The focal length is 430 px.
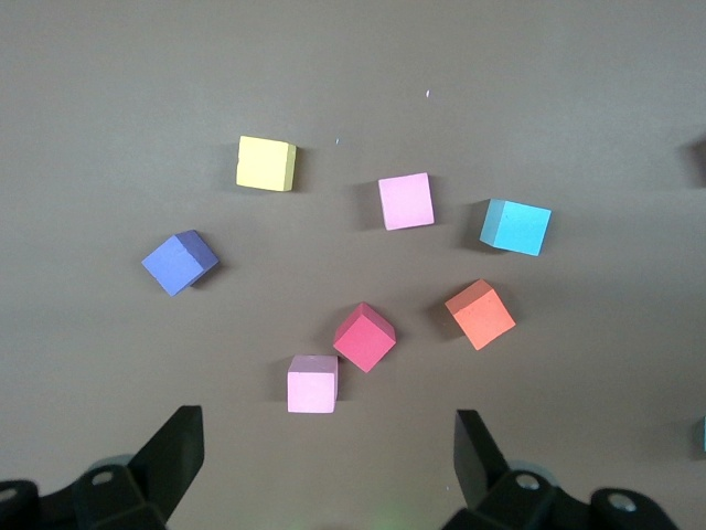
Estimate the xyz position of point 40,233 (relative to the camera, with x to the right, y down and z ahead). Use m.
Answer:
(-0.452, -0.052, 0.605)

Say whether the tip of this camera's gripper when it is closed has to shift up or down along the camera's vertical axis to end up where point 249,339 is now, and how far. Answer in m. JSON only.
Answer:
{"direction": "down", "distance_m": 0.041}

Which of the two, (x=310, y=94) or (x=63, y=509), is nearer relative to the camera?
(x=63, y=509)

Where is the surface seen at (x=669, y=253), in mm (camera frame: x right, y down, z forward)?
(441, -23, 597)

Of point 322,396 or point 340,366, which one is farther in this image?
point 340,366

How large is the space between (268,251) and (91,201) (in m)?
0.258

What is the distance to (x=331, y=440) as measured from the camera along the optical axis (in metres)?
0.661

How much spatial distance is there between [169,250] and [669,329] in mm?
710

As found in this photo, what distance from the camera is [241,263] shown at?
1.999ft

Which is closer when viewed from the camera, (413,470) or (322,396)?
(322,396)

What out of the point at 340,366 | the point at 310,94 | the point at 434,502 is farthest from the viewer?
the point at 434,502

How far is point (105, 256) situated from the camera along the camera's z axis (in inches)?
24.01

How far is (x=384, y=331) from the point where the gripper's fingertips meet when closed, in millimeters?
404

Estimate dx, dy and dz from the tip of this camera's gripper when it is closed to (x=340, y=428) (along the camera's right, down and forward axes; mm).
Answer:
(-15, 183, 493)

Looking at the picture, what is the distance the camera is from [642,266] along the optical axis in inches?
23.67

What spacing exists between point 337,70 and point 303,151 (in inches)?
4.46

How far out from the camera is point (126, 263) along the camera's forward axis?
0.611 meters

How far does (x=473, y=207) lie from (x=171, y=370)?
50.4 cm

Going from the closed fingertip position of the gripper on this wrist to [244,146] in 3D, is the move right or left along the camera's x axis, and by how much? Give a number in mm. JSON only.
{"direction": "left", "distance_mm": 125}

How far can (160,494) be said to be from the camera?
0.119m

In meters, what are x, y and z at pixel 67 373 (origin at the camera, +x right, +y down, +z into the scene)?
(-0.440, 0.158, 0.646)

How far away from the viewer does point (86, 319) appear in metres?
0.629

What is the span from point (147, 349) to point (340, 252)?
326 mm

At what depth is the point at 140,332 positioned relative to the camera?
2.073 feet

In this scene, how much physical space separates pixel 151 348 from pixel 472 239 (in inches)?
19.57

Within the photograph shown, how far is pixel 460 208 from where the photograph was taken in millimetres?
590

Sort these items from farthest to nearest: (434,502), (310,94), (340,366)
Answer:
(434,502), (340,366), (310,94)
